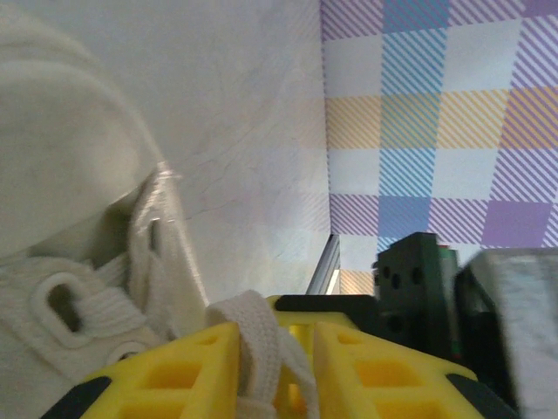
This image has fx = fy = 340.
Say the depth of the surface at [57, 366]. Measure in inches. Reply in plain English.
The depth of the surface at [57, 366] is 3.3 inches.
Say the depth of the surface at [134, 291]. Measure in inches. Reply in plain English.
The depth of the surface at [134, 291] is 4.1 inches.
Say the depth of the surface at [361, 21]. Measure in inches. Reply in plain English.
The depth of the surface at [361, 21] is 19.9 inches.
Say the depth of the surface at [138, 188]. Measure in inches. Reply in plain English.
The depth of the surface at [138, 188] is 4.2 inches.
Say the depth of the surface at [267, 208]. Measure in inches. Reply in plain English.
The depth of the surface at [267, 208] is 13.0 inches.
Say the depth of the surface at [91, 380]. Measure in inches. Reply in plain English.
The depth of the surface at [91, 380] is 2.5 inches.
